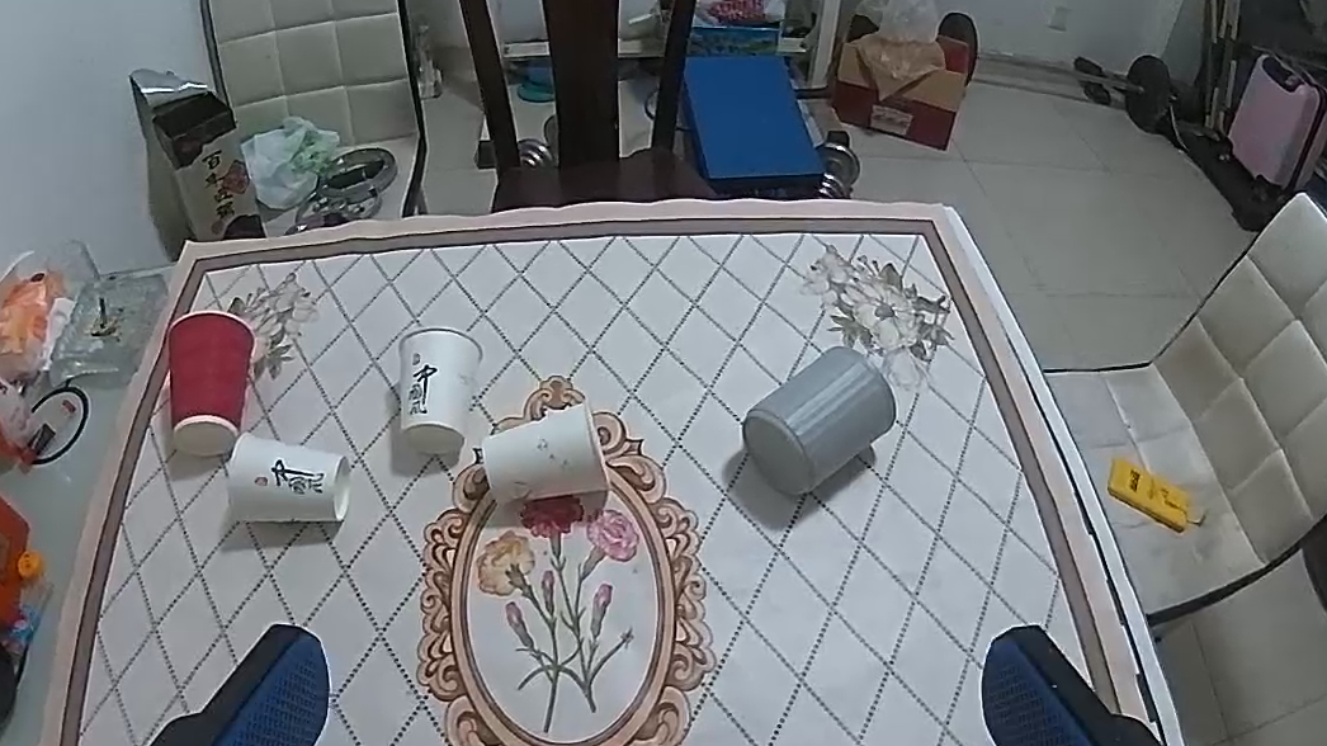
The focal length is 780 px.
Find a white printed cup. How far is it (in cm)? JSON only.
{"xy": [537, 458], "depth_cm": 58.1}
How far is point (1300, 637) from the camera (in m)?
1.252
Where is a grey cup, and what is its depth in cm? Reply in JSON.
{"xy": [834, 407], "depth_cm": 59.1}
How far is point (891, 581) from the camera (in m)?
0.585
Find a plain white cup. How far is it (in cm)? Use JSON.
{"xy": [439, 362], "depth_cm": 62.9}
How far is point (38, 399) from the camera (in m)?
0.669
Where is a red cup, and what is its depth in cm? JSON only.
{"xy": [206, 344], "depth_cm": 62.3}
